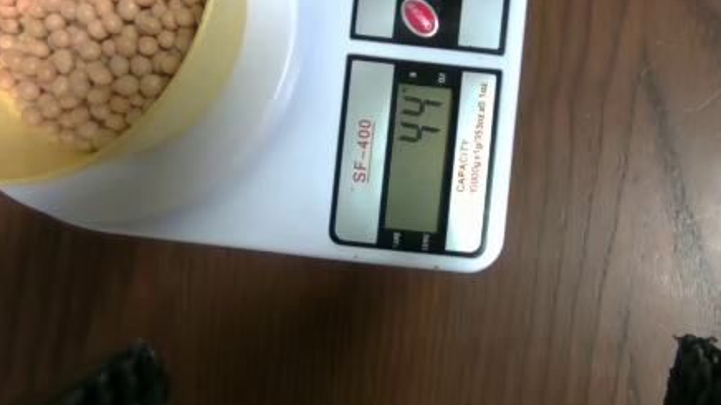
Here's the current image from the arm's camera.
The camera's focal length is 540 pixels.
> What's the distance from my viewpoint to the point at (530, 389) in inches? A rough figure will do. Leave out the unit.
8
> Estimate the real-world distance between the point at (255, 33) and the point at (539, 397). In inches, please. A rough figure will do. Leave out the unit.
7
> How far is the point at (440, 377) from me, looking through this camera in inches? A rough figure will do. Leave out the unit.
8
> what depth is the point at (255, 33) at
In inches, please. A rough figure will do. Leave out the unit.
7
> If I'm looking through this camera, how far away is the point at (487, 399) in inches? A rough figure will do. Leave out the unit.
8
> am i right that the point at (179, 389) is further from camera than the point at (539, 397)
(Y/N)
Y
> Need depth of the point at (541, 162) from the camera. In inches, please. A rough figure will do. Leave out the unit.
8
